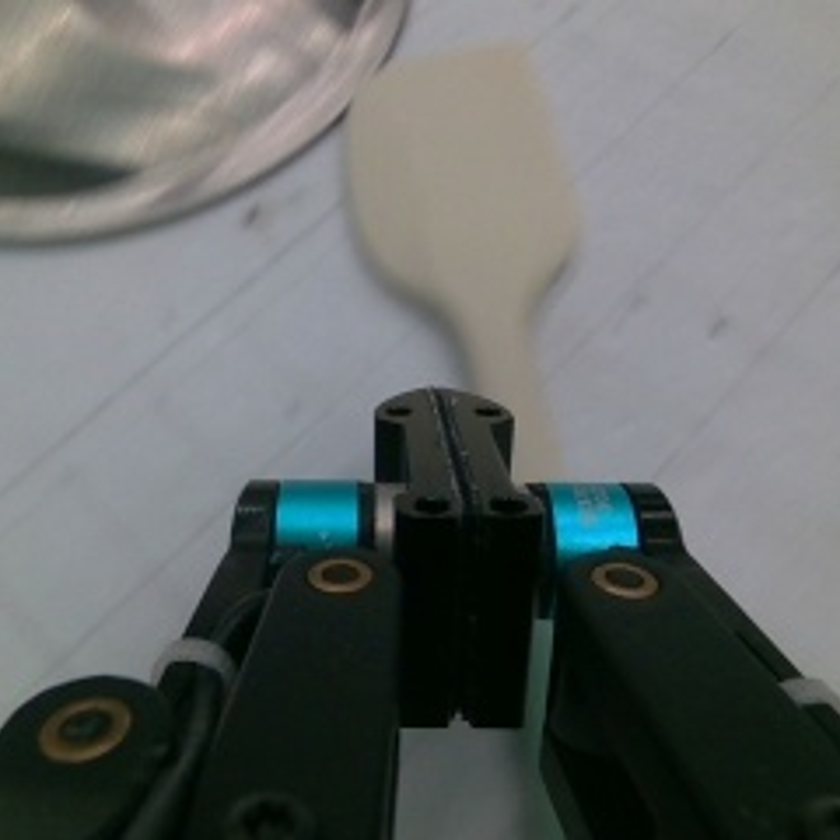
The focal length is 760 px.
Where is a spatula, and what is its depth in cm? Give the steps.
Location: (460, 183)
Edge pixels: (404, 291), (572, 243)
Span in the image = sqrt((572 - 404)^2 + (291 - 243)^2) = 175 px
Actual span: about 3.3 cm
Distance = focal length * actual span / span in the image = 760 * 3.3 / 175 = 14.3 cm
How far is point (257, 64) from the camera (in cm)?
16.5
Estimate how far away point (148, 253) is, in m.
0.150
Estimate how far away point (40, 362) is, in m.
0.141
